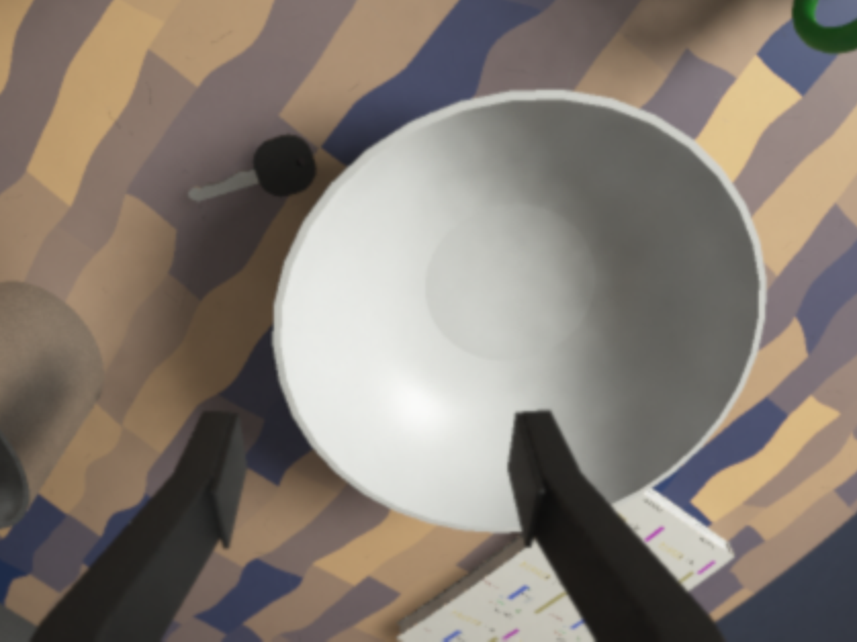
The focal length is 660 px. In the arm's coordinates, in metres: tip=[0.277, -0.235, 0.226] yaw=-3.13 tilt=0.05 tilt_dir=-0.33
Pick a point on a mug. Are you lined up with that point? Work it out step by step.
Mug: at (7, 381)
Spot straight below the gripper: (390, 242)
Error right in the picture ≈ -0.159 m
Error up in the picture ≈ -0.042 m
Picture right, in the arm's axes = (cos(yaw), sin(yaw)) = (cos(-3.13), sin(-3.13)) = (-1.000, -0.012)
Picture up, in the arm's axes = (-sin(yaw), cos(yaw)) = (0.012, -1.000)
Move = error right × picture right + error up × picture up = -0.159 × (-1.000, -0.012) + (-0.042) × (0.012, -1.000) = (0.158, 0.044) m
Target = tip + move = (0.277, -0.235) + (0.158, 0.044) = (0.435, -0.191) m
Length of the move = √(0.158² + 0.044²) = 0.164 m
Lined up (within 0.02 m)? 0.164 ≥ 0.02, so no
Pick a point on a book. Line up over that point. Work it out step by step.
Book: at (536, 600)
Spot straight below the gripper: (390, 242)
Error right in the picture ≈ 0.094 m
Error up in the picture ≈ -0.233 m
Picture right, in the arm's axes = (cos(yaw), sin(yaw)) = (cos(-3.13), sin(-3.13)) = (-1.000, -0.012)
Picture up, in the arm's axes = (-sin(yaw), cos(yaw)) = (0.012, -1.000)
Move = error right × picture right + error up × picture up = 0.094 × (-1.000, -0.012) + (-0.233) × (0.012, -1.000) = (-0.097, 0.232) m
Target = tip + move = (0.277, -0.235) + (-0.097, 0.232) = (0.180, -0.003) m
Length of the move = √((-0.097)² + 0.232²) = 0.251 m
Already lined up (within 0.02 m)? 0.251 ≥ 0.02, so no
